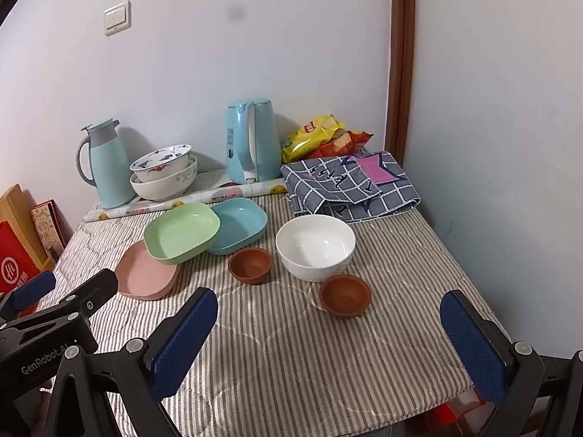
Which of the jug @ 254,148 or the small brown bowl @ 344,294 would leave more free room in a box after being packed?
the small brown bowl
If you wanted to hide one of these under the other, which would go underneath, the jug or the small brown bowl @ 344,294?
the small brown bowl
